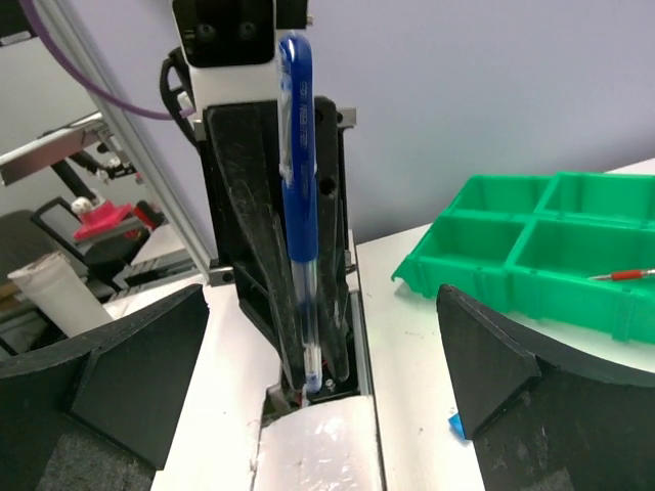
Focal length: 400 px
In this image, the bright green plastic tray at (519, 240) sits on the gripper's right.
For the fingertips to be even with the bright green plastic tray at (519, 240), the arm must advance 24.8 cm.
